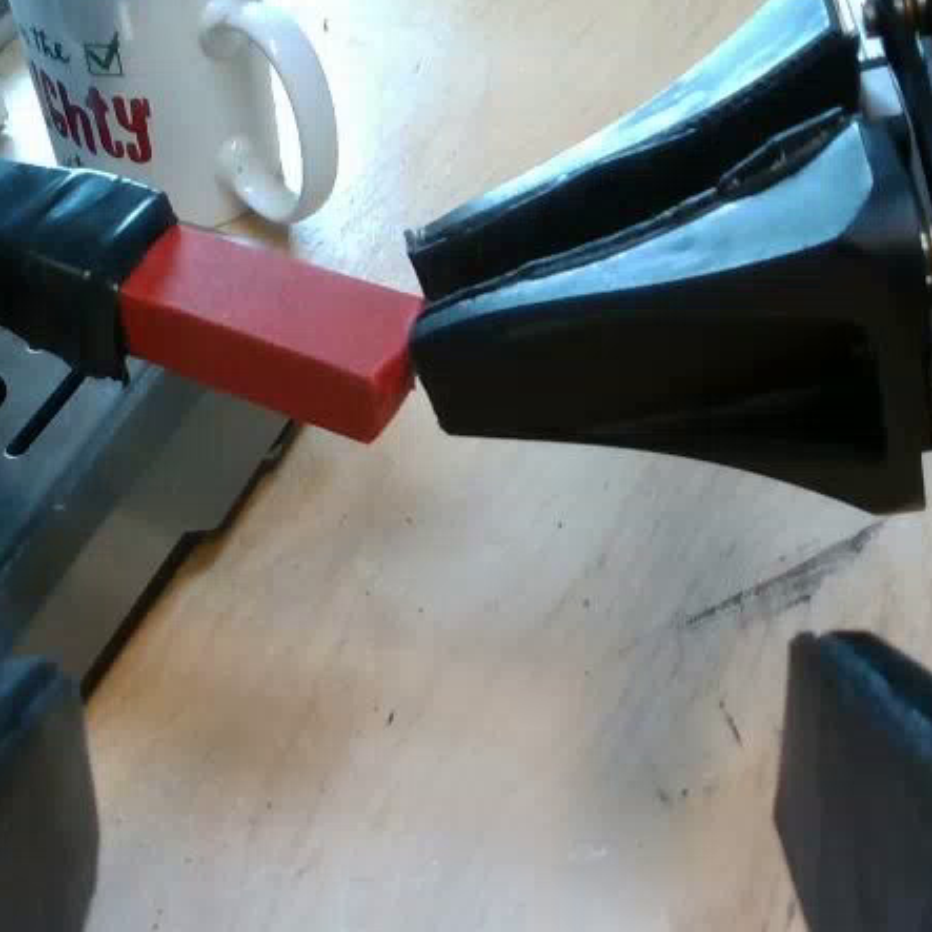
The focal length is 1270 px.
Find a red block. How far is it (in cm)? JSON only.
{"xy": [287, 333], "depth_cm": 19.8}
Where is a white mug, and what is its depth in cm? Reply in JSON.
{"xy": [152, 36], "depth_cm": 39.2}
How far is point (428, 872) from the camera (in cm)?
29.6
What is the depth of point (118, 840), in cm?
30.3
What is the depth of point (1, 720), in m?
0.101
